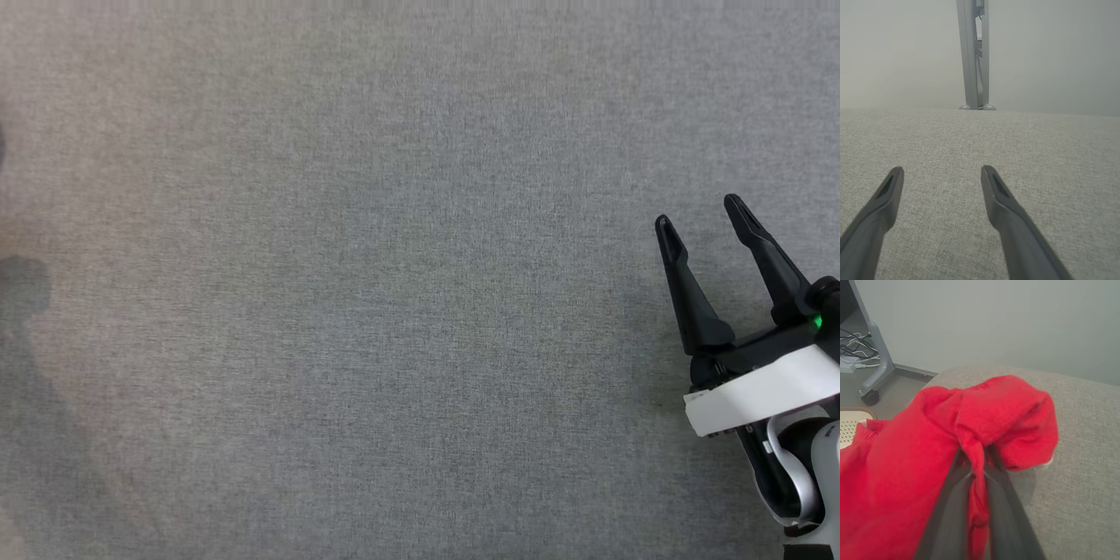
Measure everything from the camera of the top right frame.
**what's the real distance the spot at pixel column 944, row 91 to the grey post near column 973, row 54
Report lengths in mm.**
It comes to 137 mm.

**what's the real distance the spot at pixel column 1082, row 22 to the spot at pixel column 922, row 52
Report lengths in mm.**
It comes to 387 mm.

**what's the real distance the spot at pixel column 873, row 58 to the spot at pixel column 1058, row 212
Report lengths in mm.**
It comes to 682 mm.

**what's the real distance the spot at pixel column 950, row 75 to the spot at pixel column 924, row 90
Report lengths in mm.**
It comes to 105 mm.

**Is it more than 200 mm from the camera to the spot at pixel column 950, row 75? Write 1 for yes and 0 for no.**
1

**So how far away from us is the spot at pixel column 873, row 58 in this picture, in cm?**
Its depth is about 59.2 cm.

